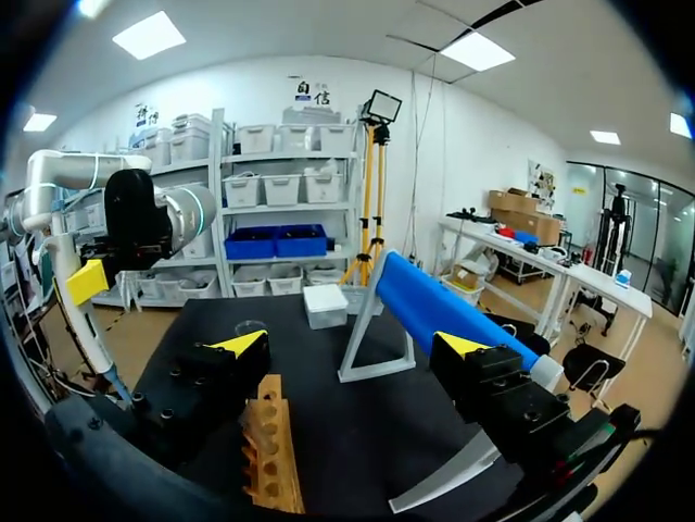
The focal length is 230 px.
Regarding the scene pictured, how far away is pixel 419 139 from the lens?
237.9 cm

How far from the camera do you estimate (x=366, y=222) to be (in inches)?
69.28

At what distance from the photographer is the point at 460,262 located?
271.0cm

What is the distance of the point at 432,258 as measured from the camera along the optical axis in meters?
2.909

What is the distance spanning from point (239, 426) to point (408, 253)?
266.0 centimetres

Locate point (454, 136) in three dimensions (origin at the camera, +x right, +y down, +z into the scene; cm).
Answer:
(132.0, -152.0, 247.1)

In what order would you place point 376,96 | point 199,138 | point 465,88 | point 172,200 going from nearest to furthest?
point 172,200 → point 376,96 → point 199,138 → point 465,88

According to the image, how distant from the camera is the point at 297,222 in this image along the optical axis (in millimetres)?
2311

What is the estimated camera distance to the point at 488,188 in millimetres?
2837

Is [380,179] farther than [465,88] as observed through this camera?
No

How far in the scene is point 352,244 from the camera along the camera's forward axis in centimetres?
219.7

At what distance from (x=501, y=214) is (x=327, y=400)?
3.336 metres

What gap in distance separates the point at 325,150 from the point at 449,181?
1725mm

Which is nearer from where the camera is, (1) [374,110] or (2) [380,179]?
(1) [374,110]

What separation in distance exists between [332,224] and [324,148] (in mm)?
891

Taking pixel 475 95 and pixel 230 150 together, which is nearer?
pixel 230 150

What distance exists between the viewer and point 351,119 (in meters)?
2.121

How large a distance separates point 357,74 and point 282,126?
1231mm

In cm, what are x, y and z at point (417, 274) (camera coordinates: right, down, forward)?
(7.8, 2.4, 26.6)

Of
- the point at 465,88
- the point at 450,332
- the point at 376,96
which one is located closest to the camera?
the point at 450,332

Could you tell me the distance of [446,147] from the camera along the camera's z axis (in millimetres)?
2492

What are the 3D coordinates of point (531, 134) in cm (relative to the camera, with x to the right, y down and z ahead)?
(329.8, -220.4, 280.2)

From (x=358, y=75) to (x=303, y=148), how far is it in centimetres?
125.6
